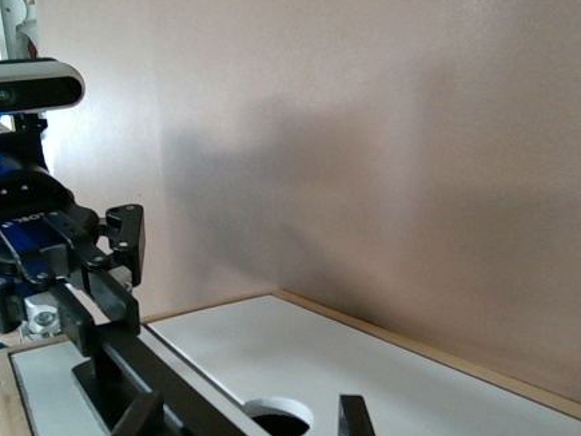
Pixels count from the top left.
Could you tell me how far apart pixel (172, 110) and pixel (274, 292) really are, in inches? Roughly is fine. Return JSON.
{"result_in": 10}
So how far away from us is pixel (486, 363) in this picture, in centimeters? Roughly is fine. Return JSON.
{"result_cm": 25}
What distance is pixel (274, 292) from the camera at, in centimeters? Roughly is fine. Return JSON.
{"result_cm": 40}
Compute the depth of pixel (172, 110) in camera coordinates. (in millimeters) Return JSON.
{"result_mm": 555}
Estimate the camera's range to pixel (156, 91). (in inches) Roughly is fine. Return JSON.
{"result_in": 23}
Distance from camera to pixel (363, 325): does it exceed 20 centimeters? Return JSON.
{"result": true}
